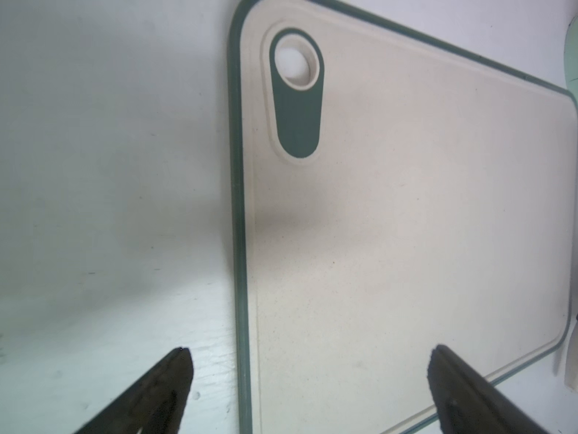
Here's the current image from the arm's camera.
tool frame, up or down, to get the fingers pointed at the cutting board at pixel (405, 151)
up
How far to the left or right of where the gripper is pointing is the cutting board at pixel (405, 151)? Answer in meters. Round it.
right 0.07 meters
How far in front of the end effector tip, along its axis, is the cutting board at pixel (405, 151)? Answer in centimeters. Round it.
~12 centimeters
